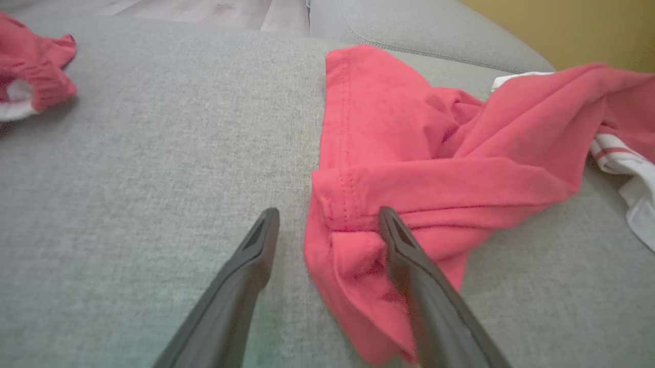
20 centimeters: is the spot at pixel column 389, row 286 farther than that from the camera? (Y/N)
N

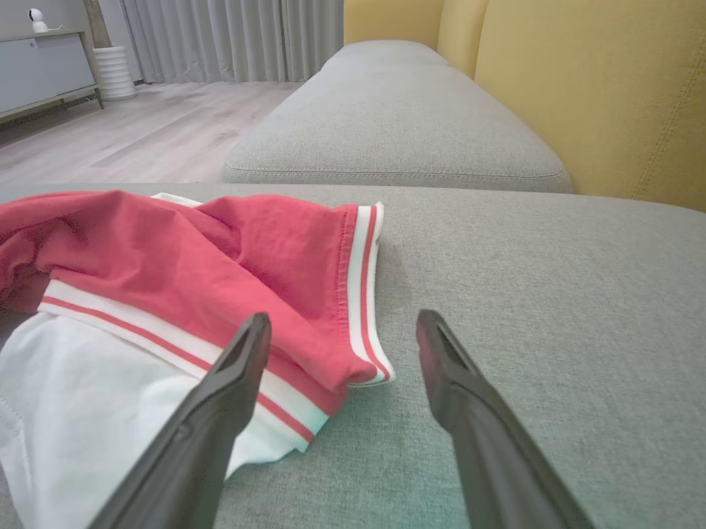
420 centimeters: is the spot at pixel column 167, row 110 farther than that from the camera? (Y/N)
N

